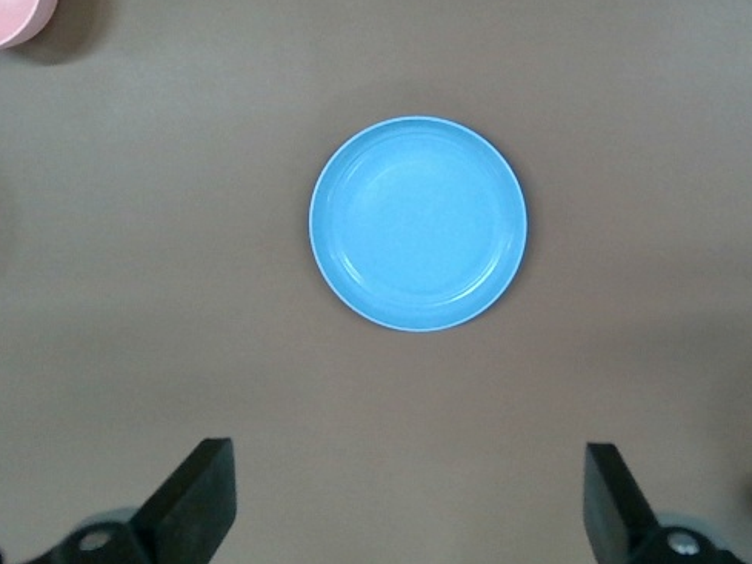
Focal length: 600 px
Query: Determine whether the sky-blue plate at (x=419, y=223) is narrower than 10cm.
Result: nope
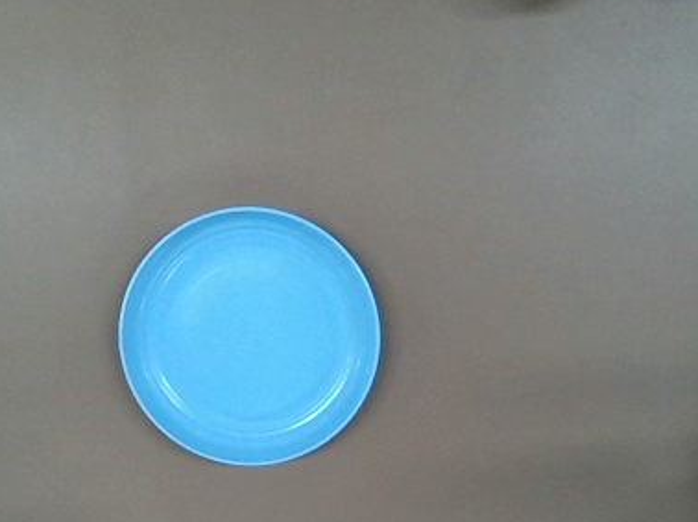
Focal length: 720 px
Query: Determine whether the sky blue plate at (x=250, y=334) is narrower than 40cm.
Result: yep
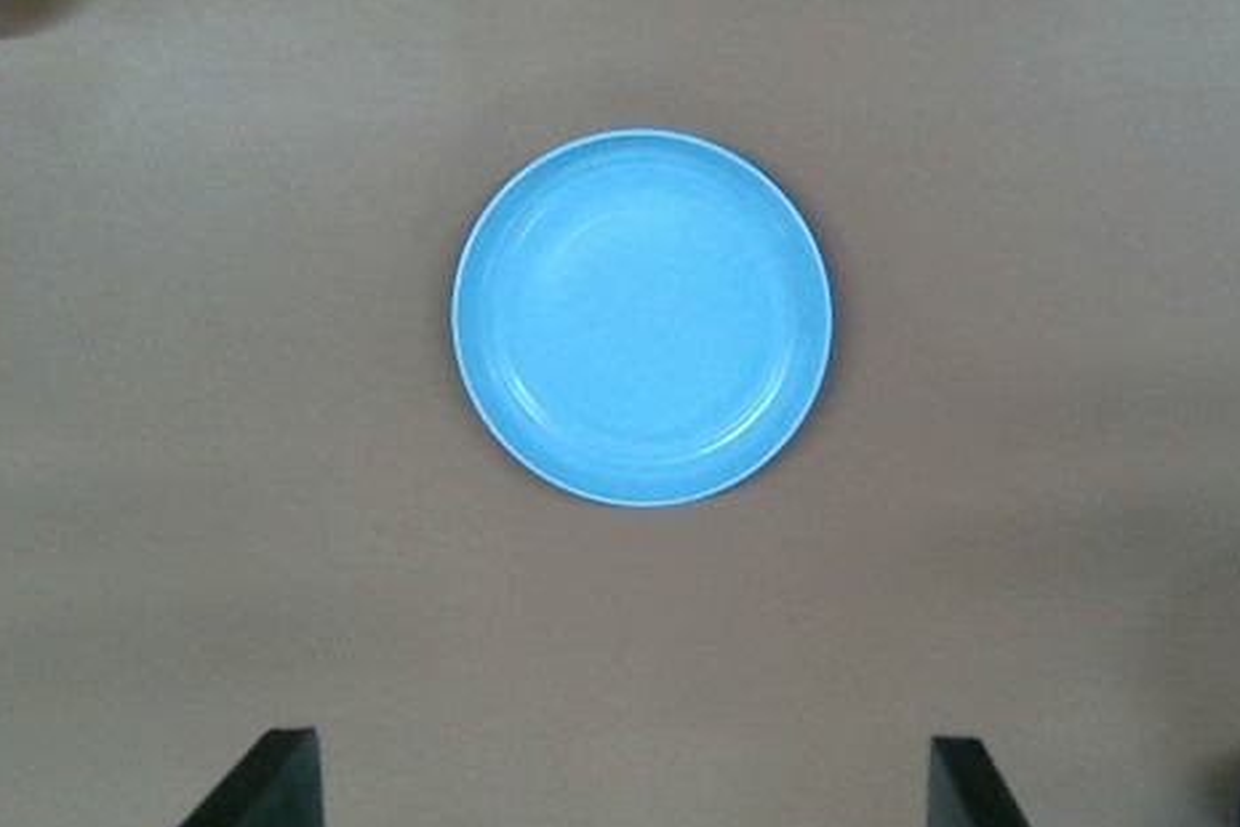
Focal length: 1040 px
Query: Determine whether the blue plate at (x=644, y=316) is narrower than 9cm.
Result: nope
